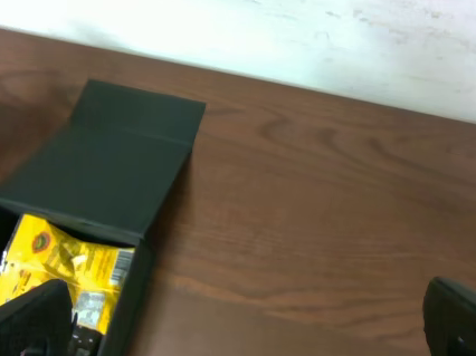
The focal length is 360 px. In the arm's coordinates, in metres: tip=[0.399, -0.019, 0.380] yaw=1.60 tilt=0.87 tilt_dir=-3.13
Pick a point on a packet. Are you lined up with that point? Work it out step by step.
Packet: at (46, 255)
Going straight down, the gripper lands at: (238, 335)
Gap right in the image ≈ -0.233 m
Gap up in the image ≈ 0.086 m
Image right, in the arm's axes = (cos(yaw), sin(yaw)) = (cos(1.60), sin(1.60)) = (-0.029, 1.000)
Image up, in the arm's axes = (-sin(yaw), cos(yaw)) = (-1.000, -0.029)
Move = gap right × image right + gap up × image up = -0.233 × (-0.029, 1.000) + 0.086 × (-1.000, -0.029) = (-0.079, -0.235) m
Target = tip + move = (0.399, -0.019) + (-0.079, -0.235) = (0.320, -0.254) m
Distance to move = √((-0.079)² + (-0.235)²) = 0.248 m
Lined up (within 0.02 m)? 0.248 ≥ 0.02, so no
